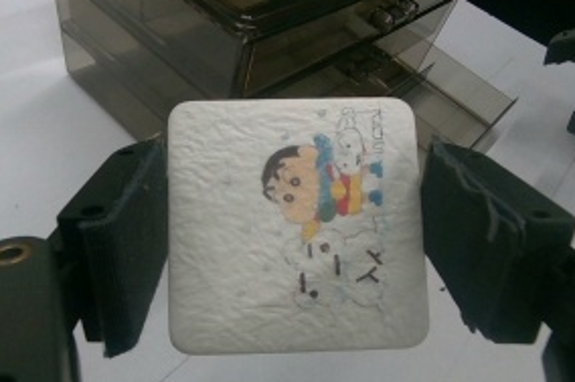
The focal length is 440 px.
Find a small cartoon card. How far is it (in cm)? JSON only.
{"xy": [298, 267], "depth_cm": 9.1}
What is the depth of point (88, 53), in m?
0.24
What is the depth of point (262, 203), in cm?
9.3
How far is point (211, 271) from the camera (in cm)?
9.1
